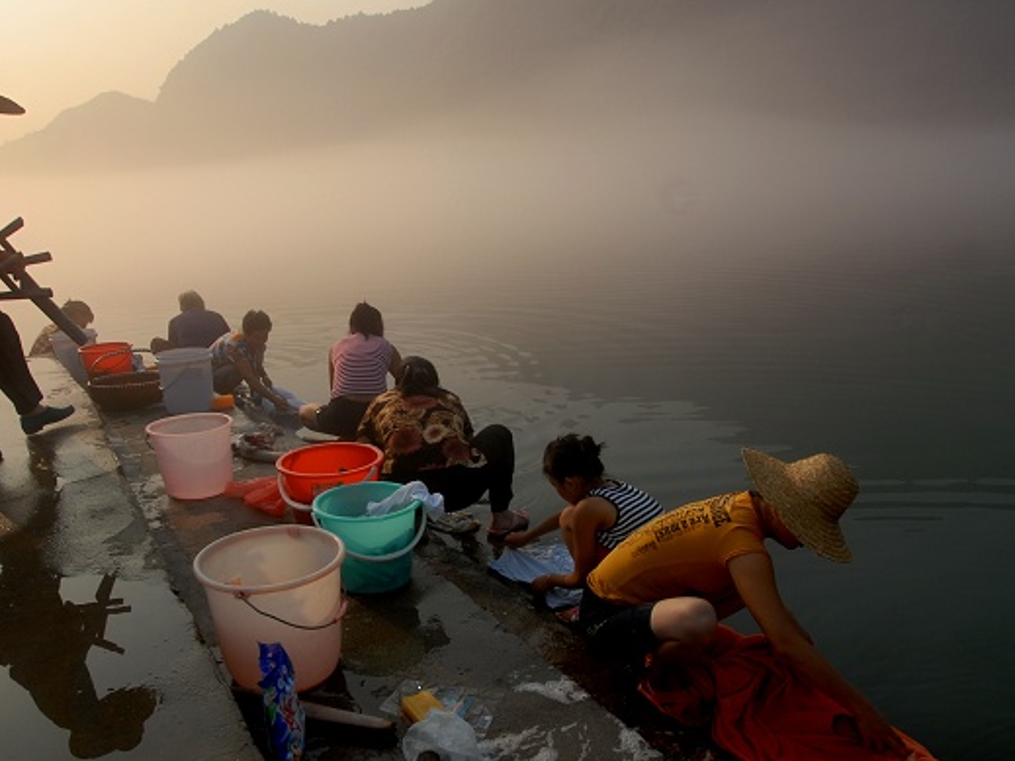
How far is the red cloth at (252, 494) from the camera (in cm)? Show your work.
Endpoints: (227, 487), (287, 508)
Real size ≈ 39.7 cm
Size in pixels = √((287 - 227)² + (508 - 487)²) = 64 px
Focal length ≈ 730 px
Depth = focal length · real size / size in pixels = 730 · 39.7 / 64 = 452.8 cm
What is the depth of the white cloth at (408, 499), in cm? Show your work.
Endpoints: (366, 508), (444, 511)
Real size ≈ 39.1 cm
Size in pixels = √((444 - 366)² + (511 - 508)²) = 78 px
Depth = focal length · real size / size in pixels = 730 · 39.1 / 78 = 365.9 cm
